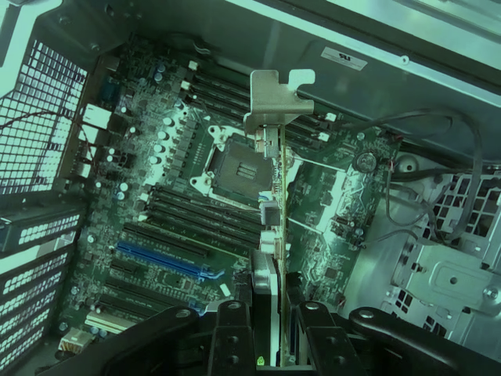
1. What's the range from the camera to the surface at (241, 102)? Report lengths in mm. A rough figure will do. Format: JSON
{"value_mm": 313}
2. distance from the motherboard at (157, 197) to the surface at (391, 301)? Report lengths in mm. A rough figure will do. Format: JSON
{"value_mm": 282}
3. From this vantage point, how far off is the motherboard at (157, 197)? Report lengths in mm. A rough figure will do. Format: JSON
{"value_mm": 313}
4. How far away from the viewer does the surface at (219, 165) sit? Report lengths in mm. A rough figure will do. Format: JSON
{"value_mm": 316}
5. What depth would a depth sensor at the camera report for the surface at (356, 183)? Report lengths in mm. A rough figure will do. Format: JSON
{"value_mm": 323}
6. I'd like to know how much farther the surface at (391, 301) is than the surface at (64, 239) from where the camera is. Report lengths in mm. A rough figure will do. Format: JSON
{"value_mm": 54}
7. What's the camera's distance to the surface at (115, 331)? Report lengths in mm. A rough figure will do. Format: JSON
{"value_mm": 313}
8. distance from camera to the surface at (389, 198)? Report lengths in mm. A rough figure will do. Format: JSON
{"value_mm": 339}
